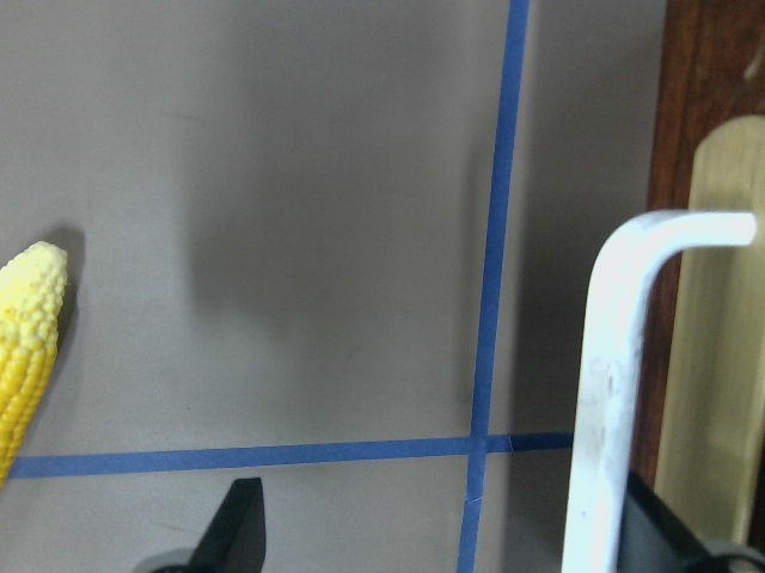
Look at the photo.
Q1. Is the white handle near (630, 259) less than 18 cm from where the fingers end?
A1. yep

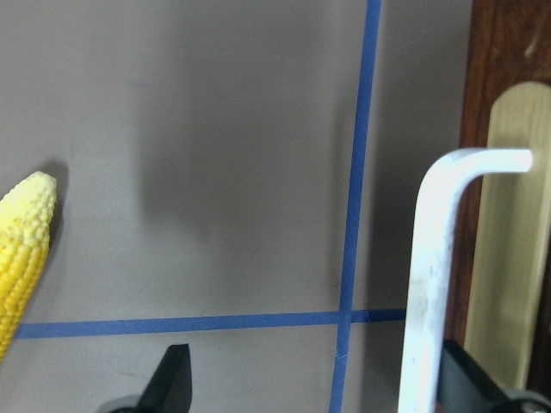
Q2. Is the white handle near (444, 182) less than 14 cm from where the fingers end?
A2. yep

